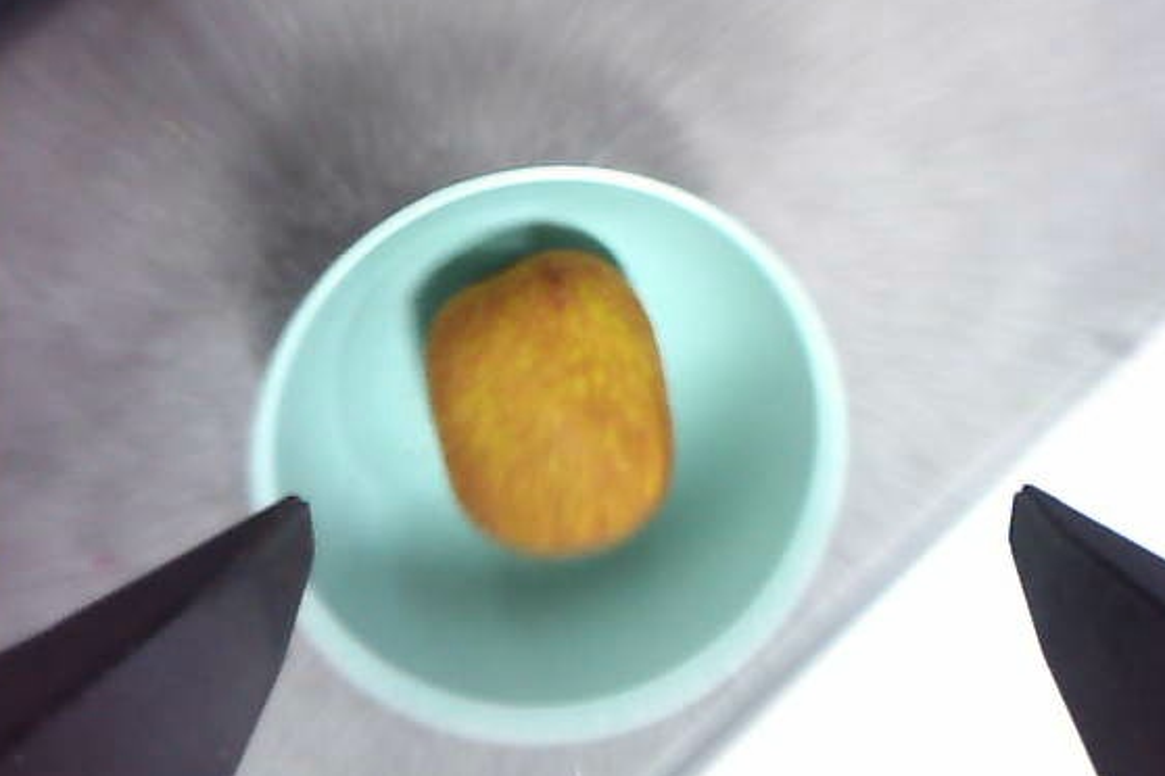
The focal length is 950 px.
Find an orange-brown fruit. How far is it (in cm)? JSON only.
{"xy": [550, 403], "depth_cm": 20.4}
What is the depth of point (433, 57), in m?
0.231
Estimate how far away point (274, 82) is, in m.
0.225
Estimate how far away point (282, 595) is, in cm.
11.4
